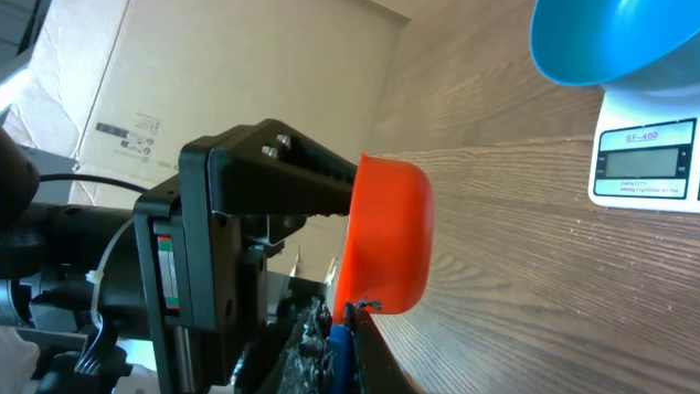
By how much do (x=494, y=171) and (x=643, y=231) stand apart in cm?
20.0

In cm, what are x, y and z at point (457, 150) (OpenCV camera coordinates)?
(16.7, -7.2, 55.8)

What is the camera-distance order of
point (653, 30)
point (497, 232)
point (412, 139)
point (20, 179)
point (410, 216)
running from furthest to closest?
point (412, 139), point (497, 232), point (653, 30), point (20, 179), point (410, 216)

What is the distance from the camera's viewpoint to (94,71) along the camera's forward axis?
2.652 feet

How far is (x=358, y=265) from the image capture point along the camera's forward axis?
10.6cm

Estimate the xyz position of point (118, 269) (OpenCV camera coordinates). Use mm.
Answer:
(-92, 29, 141)

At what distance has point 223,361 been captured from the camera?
152 mm

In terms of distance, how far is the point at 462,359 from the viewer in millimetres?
427

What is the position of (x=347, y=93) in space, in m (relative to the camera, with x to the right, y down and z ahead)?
(-0.007, -0.284, 0.980)

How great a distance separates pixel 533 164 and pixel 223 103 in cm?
74.9

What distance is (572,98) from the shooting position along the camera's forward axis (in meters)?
0.37

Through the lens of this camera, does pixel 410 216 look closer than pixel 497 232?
Yes

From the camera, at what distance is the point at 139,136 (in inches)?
33.56

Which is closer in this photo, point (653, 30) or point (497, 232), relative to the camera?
point (653, 30)

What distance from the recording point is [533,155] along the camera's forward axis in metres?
0.40

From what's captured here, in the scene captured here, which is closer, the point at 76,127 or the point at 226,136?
the point at 226,136

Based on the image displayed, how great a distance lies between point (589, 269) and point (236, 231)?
0.31m

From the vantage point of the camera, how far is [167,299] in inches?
5.14

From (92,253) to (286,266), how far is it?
854mm

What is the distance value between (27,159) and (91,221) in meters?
0.03

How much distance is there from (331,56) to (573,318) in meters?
0.84

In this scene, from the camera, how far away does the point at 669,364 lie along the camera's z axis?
0.24 meters

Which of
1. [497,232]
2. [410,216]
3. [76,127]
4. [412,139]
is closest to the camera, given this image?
[410,216]
